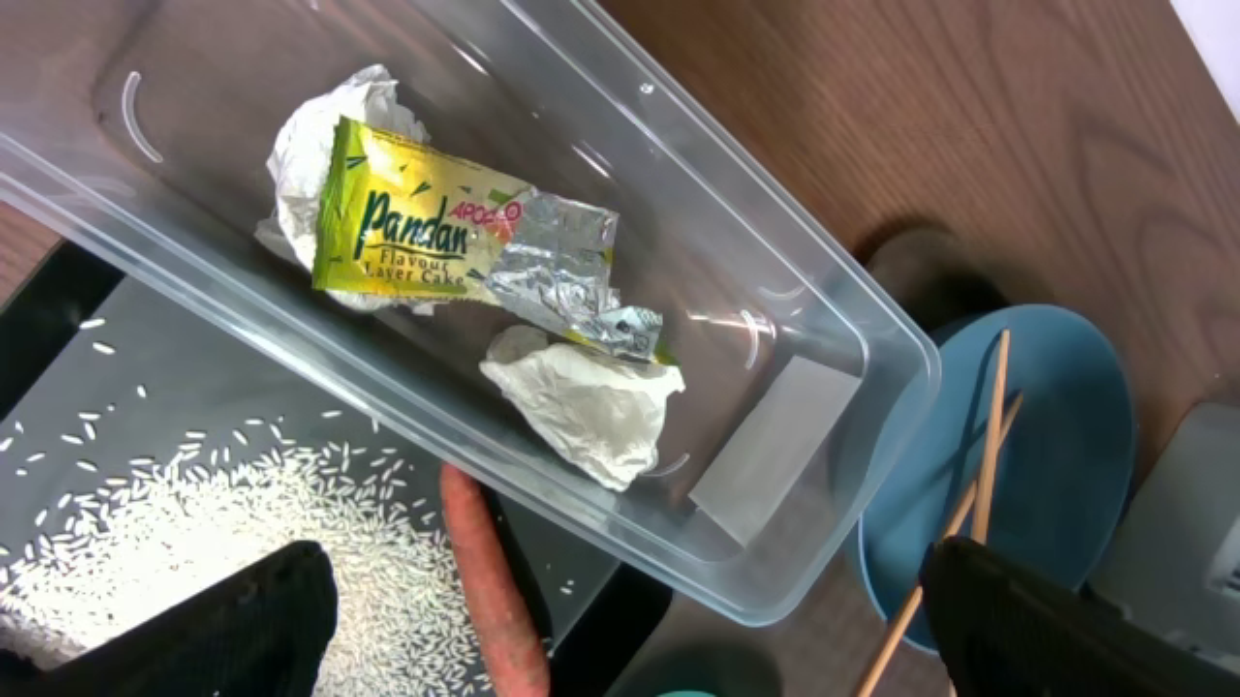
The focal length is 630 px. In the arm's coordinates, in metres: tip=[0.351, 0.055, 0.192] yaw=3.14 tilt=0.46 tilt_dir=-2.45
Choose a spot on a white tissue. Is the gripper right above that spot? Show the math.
White tissue: at (588, 395)
Going straight down, the gripper lands at: (461, 356)
Error right in the picture ≈ 0.046 m
Error up in the picture ≈ -0.014 m
Picture right, in the arm's axes = (cos(yaw), sin(yaw)) = (cos(3.14), sin(3.14)) = (-1.000, 0.002)
Picture up, in the arm's axes = (-sin(yaw), cos(yaw)) = (-0.002, -1.000)
Move = error right × picture right + error up × picture up = 0.046 × (-1.000, 0.002) + (-0.014) × (-0.002, -1.000) = (-0.046, 0.014) m
Goal = tip + move = (0.351, 0.055) + (-0.046, 0.014) = (0.305, 0.069) m
Distance to move = √((-0.046)² + 0.014²) = 0.048 m
Lined up (within 0.02 m)? 0.048 ≥ 0.02, so no
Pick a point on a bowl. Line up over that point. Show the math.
Bowl: at (1070, 446)
Going straight down, the gripper lands at: (461, 356)
Error right in the picture ≈ 0.367 m
Error up in the picture ≈ -0.074 m
Picture right, in the arm's axes = (cos(yaw), sin(yaw)) = (cos(3.14), sin(3.14)) = (-1.000, 0.002)
Picture up, in the arm's axes = (-sin(yaw), cos(yaw)) = (-0.002, -1.000)
Move = error right × picture right + error up × picture up = 0.367 × (-1.000, 0.002) + (-0.074) × (-0.002, -1.000) = (-0.367, 0.075) m
Goal = tip + move = (0.351, 0.055) + (-0.367, 0.075) = (-0.016, 0.130) m
Distance to move = √((-0.367)² + 0.075²) = 0.375 m
Already lined up (within 0.02 m)? 0.375 ≥ 0.02, so no
